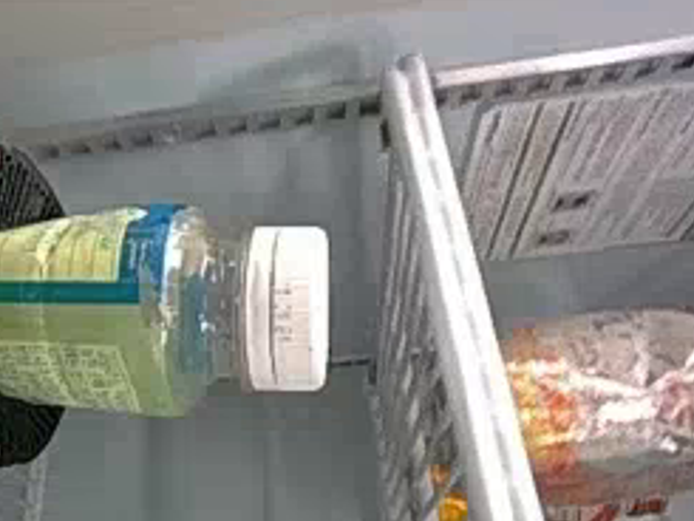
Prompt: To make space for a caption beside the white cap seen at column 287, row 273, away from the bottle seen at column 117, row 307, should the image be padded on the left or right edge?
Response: right

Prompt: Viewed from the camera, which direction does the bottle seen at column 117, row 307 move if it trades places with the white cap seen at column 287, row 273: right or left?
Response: right

